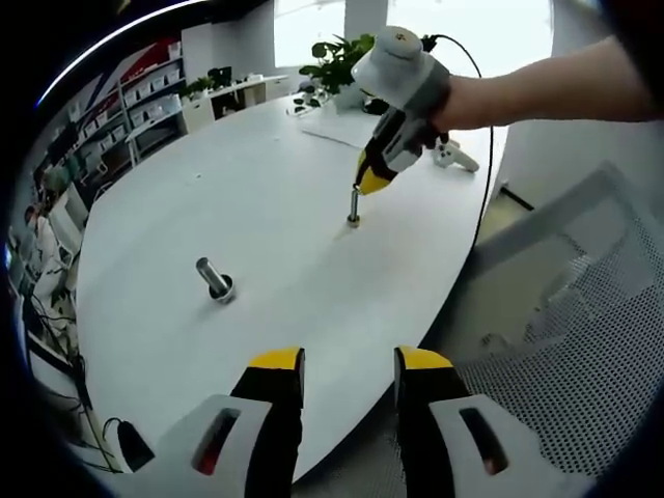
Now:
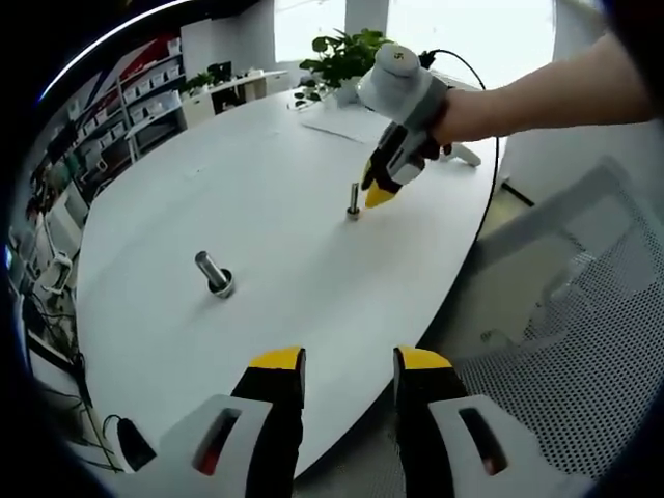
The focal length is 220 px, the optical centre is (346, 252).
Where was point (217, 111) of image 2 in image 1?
[217, 116]
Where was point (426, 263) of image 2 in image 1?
[425, 269]
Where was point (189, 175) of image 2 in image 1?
[189, 181]
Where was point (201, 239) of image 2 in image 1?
[201, 244]
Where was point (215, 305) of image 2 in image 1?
[216, 311]
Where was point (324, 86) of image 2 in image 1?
[323, 92]
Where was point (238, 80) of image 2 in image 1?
[237, 85]
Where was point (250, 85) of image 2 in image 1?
[250, 90]
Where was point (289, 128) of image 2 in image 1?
[289, 134]
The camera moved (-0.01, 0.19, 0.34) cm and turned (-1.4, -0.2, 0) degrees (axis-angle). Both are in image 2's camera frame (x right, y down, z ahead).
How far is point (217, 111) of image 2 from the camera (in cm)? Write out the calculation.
Match in image 1: (217, 116)
Lens distortion: too large to triangulate
Estimated depth ≈ 278.6 cm
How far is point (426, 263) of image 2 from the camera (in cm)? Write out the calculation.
Match in image 1: (425, 269)
Lens distortion: small
With the camera's turn undone = (425, 269) rotated by (1.4, 0.2, 0) degrees = (426, 264)
Shift in y = 264 − 263 = 1 px, too small to triangulate
Estimated depth ≈ 28.5 cm
